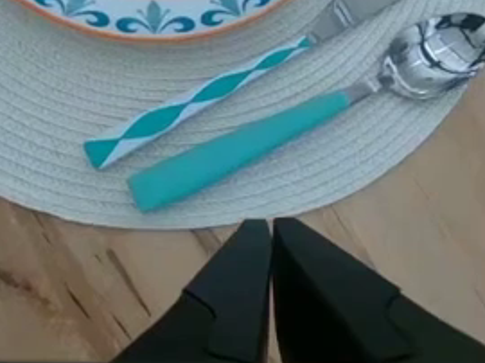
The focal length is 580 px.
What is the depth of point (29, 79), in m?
0.266
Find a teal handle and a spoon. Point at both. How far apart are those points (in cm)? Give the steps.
Teal handle: at (202, 166), depth: about 25.8 cm
Spoon: at (437, 54), depth: about 27.2 cm
Gap across the image: about 12.2 cm
Depth gap = 27.2 - 25.8 = 1.4 cm
Distance = sqrt(gap across the image^2 + depth gap^2) = sqrt(12.2^2 + 1.4^2) = 12.3 cm
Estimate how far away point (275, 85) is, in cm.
28.0
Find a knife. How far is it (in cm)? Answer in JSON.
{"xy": [361, 0], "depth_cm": 29.3}
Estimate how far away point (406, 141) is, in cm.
28.4
